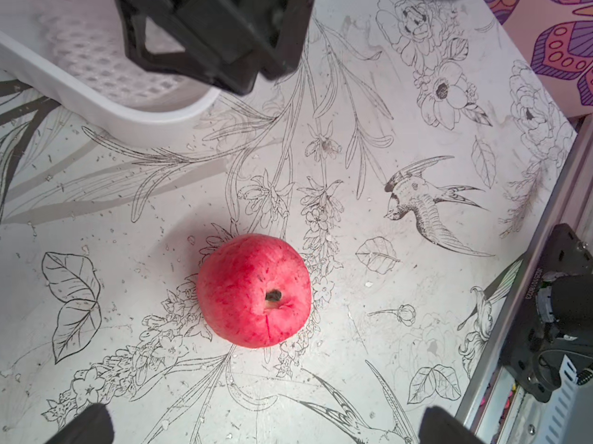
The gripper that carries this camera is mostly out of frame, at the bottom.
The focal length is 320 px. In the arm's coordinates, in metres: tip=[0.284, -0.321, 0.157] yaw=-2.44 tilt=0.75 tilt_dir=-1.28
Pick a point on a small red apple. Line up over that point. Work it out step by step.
Small red apple: at (252, 288)
Spot straight below the gripper: (198, 361)
Gap right in the picture ≈ 0.018 m
Gap up in the picture ≈ 0.043 m
Picture right, in the arm's axes = (cos(yaw), sin(yaw)) = (cos(-2.44), sin(-2.44)) = (-0.764, -0.645)
Picture up, in the arm's axes = (-sin(yaw), cos(yaw)) = (0.645, -0.764)
Move = gap right × picture right + gap up × picture up = 0.018 × (-0.764, -0.645) + 0.043 × (0.645, -0.764) = (0.014, -0.044) m
Target = tip + move = (0.284, -0.321) + (0.014, -0.044) = (0.298, -0.365) m
Length of the move = √(0.014² + (-0.044)²) = 0.046 m
Lined up before moving (within 0.02 m)? 0.046 ≥ 0.02, so no
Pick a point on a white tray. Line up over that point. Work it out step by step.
White tray: at (5, 38)
Spot straight below the gripper: (198, 361)
Gap right in the picture ≈ -0.111 m
Gap up in the picture ≈ 0.158 m
Picture right, in the arm's axes = (cos(yaw), sin(yaw)) = (cos(-2.44), sin(-2.44)) = (-0.764, -0.645)
Picture up, in the arm's axes = (-sin(yaw), cos(yaw)) = (0.645, -0.764)
Move = gap right × picture right + gap up × picture up = -0.111 × (-0.764, -0.645) + 0.158 × (0.645, -0.764) = (0.187, -0.049) m
Target = tip + move = (0.284, -0.321) + (0.187, -0.049) = (0.471, -0.370) m
Length of the move = √(0.187² + (-0.049)²) = 0.193 m
Lined up before moving (within 0.02 m)? 0.193 ≥ 0.02, so no
